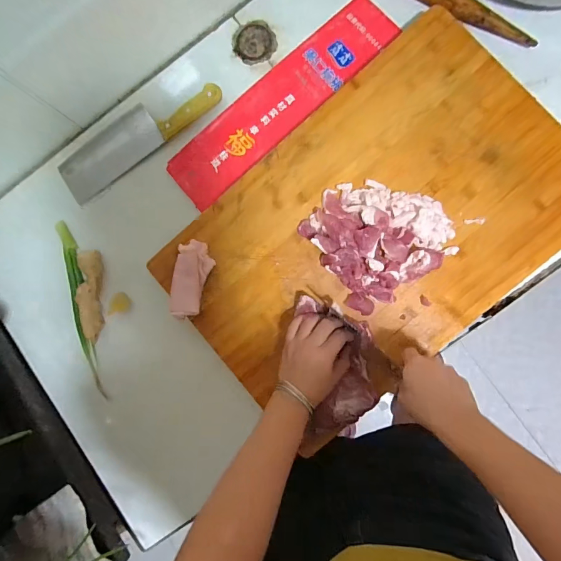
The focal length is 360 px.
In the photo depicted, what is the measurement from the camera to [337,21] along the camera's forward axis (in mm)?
556

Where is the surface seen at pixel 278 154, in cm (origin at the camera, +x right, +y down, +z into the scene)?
(-0.3, -18.3, 52.8)

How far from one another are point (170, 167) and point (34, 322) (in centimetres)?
34.1

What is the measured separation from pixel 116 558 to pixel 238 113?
2.163 feet

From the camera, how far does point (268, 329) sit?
532mm

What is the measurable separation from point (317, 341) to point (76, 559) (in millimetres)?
415

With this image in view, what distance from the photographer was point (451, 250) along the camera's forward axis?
0.502 metres

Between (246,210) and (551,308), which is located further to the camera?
(551,308)

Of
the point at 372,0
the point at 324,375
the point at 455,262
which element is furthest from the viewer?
the point at 372,0

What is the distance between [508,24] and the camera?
0.527m

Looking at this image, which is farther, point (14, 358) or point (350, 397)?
point (14, 358)

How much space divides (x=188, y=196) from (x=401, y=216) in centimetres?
32.2

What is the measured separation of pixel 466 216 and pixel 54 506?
2.320ft

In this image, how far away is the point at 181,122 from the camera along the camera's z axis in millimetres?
567

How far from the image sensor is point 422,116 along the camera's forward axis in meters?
0.515

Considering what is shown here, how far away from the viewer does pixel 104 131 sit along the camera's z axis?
23.22 inches

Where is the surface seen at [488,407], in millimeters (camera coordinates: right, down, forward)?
(684, 417, 1193)

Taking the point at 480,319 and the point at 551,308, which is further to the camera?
the point at 551,308

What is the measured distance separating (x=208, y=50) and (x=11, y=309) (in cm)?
53.3

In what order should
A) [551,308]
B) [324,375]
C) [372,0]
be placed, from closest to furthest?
1. [324,375]
2. [372,0]
3. [551,308]

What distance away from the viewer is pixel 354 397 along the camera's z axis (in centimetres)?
47.8

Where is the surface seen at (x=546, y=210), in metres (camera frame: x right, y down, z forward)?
(0.363, -0.095, 0.495)

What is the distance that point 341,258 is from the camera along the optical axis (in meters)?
0.497
